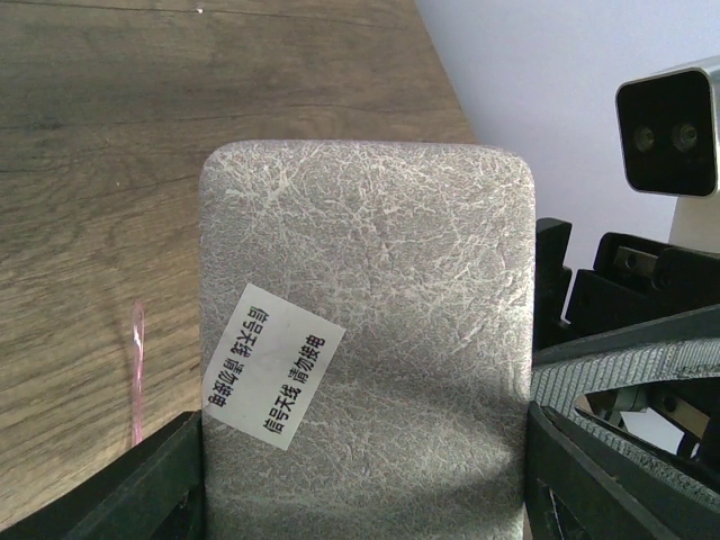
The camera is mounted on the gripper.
From the viewpoint, pixel column 101, row 84 is farther than pixel column 72, row 396 by approximately 4.8cm.
From the camera's viewpoint, the closer of pixel column 574, row 163 and pixel column 37, row 37 is pixel column 37, row 37.
The z-distance from the camera to pixel column 342, row 89 is 40.7cm.
The segment joining pixel column 342, row 89 and pixel column 72, row 396 has a length of 32.4cm.
In camera coordinates, pixel column 50, row 269 has a depth of 22.6cm.
The camera is separated from pixel column 122, row 439 by 22.7cm.
The distance separating pixel column 574, row 163 and pixel column 122, row 439 is roughly 52.2cm.
Pixel column 50, row 269 and pixel column 37, row 37 sit about 13.7cm from each other.
